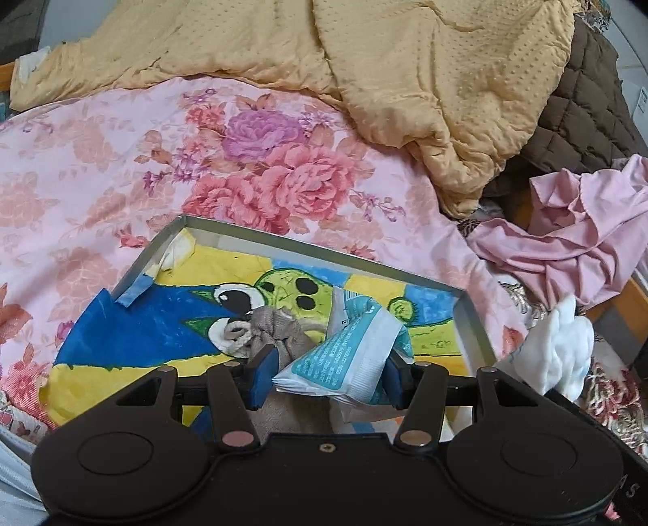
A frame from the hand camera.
Input: Compute the depth of pixel [446, 49] in camera coordinates.
Output: 54.4 cm
Input: Tell me whether pixel [316, 249] is closer to the camera than pixel [515, 283].
Output: yes
Input: Pixel [439, 43] vs pixel [282, 259]: how much deeper into the scene is the first?
Output: 21.8 cm
Input: For this image, determine the depth of pixel [74, 302].
Output: 19.5 cm
Input: How far off is pixel [413, 110] from whoever took this picture?
Output: 42.7 cm
